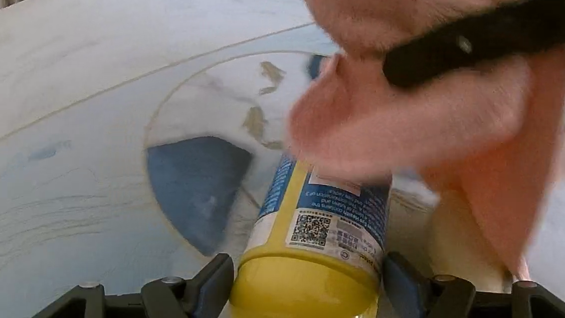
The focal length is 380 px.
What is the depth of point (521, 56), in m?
0.109
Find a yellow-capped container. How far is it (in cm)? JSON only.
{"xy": [305, 295], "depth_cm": 11.9}
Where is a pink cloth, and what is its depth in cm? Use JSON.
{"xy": [483, 132], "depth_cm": 11.4}
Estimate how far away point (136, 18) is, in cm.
36.8
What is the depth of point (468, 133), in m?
0.119
